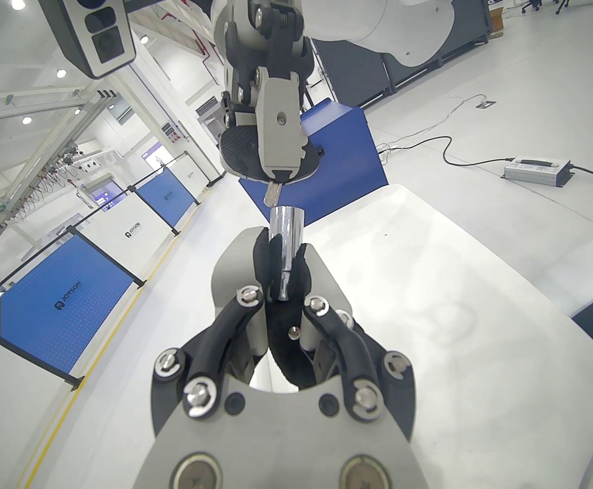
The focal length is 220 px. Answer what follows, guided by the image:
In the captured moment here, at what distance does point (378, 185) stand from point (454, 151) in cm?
139.8

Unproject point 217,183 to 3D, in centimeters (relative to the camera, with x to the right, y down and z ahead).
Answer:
(-185.7, -179.5, 612.6)

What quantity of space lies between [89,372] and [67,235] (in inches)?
63.80

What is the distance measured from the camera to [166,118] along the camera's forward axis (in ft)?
17.585

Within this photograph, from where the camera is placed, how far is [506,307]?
267 mm

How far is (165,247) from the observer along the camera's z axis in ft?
12.980

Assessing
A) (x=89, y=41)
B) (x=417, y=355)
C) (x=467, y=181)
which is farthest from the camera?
(x=467, y=181)

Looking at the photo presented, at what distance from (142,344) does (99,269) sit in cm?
148.4

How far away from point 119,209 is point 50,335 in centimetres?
206.2

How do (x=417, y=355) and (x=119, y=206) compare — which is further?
(x=119, y=206)

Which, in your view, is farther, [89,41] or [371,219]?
[371,219]

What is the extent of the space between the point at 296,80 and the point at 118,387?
2348 mm

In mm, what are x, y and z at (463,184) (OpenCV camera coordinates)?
(1082, -382, 1288)

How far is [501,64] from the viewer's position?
2176 mm

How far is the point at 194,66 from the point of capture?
5.952 m

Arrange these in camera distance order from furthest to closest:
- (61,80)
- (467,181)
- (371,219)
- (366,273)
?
(61,80)
(467,181)
(371,219)
(366,273)

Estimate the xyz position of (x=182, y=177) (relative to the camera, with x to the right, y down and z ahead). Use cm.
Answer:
(-248.3, -173.9, 535.6)

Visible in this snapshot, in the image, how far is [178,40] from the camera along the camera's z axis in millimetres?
5417

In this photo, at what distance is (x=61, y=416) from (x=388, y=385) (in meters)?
3.059

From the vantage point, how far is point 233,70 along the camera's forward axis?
5.29 inches

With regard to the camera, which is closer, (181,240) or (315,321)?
(315,321)

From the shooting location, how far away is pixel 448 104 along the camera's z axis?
7.079 ft

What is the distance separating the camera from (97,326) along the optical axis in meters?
2.470
